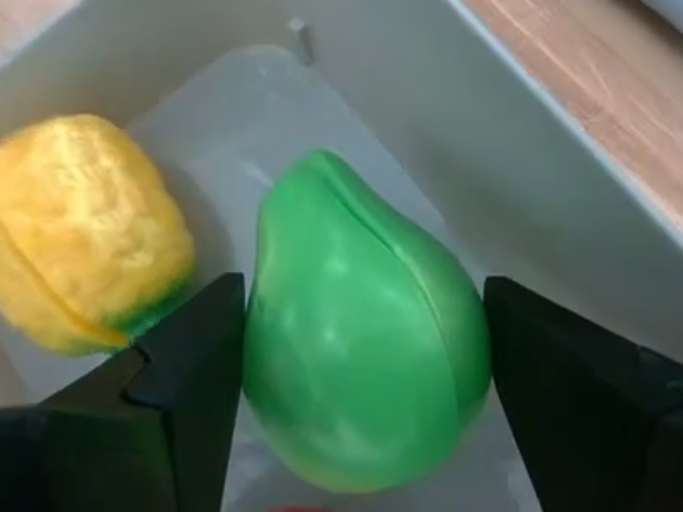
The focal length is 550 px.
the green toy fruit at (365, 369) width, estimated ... 46mm
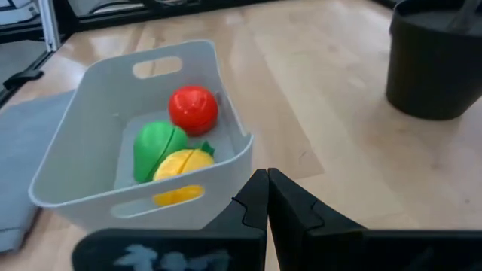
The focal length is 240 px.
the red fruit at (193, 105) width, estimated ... 50mm
